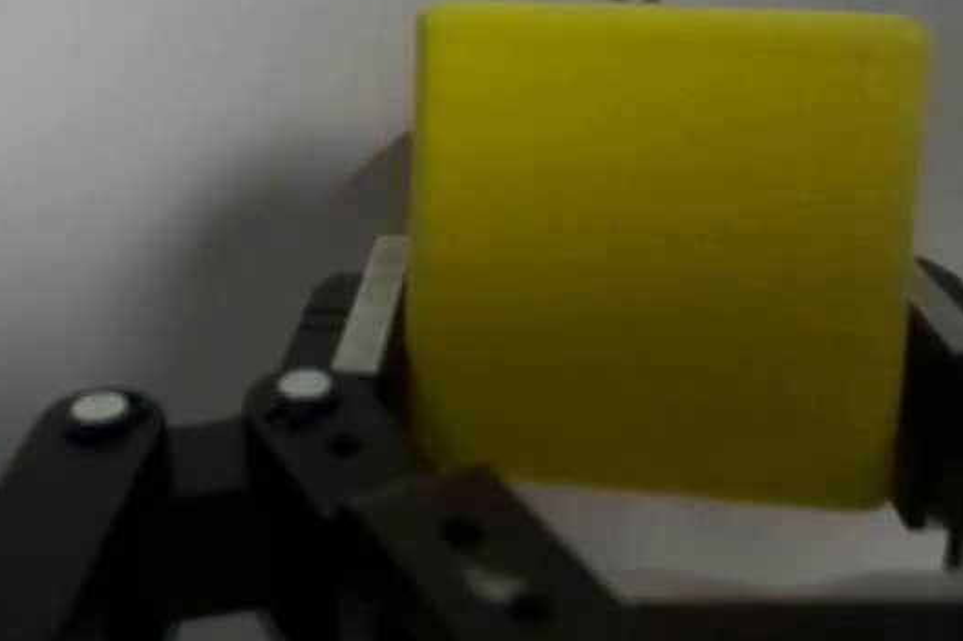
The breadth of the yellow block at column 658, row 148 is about 5.3 centimetres.
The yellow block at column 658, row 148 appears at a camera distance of 13.6 centimetres.
